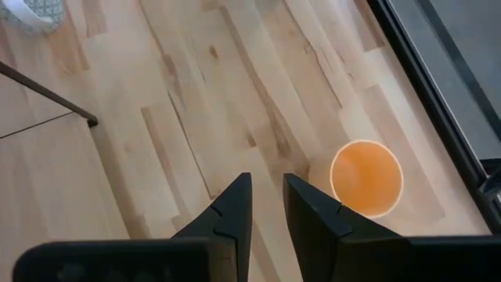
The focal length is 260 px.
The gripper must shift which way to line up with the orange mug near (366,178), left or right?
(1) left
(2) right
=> 2
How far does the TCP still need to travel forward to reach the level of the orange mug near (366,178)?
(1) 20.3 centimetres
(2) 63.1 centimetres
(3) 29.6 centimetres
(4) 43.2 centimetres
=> 1
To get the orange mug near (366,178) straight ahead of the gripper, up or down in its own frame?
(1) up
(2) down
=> 2
